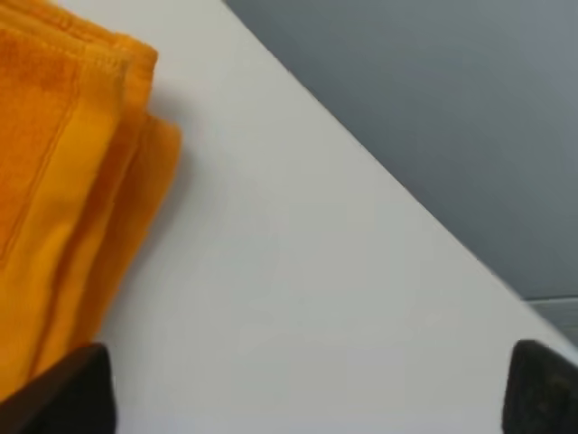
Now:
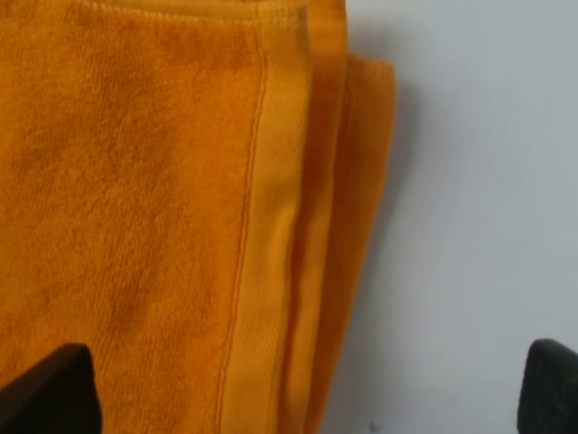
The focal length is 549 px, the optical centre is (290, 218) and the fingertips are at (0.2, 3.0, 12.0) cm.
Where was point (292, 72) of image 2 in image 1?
[101, 112]
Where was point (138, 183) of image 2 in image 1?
out of view
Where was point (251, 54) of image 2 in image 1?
[65, 82]
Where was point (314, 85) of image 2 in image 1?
[117, 129]
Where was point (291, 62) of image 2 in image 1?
[103, 103]
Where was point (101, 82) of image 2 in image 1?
out of view
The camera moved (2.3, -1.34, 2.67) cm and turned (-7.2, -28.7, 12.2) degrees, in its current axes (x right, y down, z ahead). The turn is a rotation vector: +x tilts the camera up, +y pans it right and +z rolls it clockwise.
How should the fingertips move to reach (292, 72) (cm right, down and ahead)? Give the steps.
Match in image 1: (101, 112)
Lens distortion: small
Corrected for the turn = (101, 112) rotated by (7.2, 28.7, -12.2) degrees = (356, 58)
Parallax in x = 356 - 292 = 64 px
Pixels from centre = 356 - 290 = 66 px
Depth = (focal length · move right - pixels from centre · move ahead) / parallax = (549 · 2.3 - 66 · 2.67) / 64 = (1262.7 - 176.22) / 64 = 1086.48 / 64 = 17.0 cm
Right of the camera = (x - centre x) · depth / focal length = (292 - 290) · 17.0 / 549 = 0.1 cm
Down from the camera = (y - centre y) · depth / focal length = (72 - 218) · 17.0 / 549 = -4.5 cm
From the fingertips = (right, down, depth) - fingertips = (0.1, -4.5, 17.0) - (0.2, 3.0, 12.0) = (-0.1, -7.5, 5.0) cm
Would the fingertips close on that exact spot? no
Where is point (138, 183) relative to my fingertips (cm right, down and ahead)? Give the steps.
Match in image 1: out of view, so can't triangulate
Depth by eye ≈ 18.9 cm
Right of the camera = (x - centre x) · depth / focal length = (138 - 290) · 18.9 / 549 = -5.2 cm
Down from the camera = (y - centre y) · depth / focal length = (183 - 218) · 18.9 / 549 = -1.2 cm
From the fingertips = (right, down, depth) - fingertips = (-5.2, -1.2, 18.9) - (0.2, 3.0, 12.0) = (-5.4, -4.2, 6.9) cm
Would the fingertips close on that exact spot? no
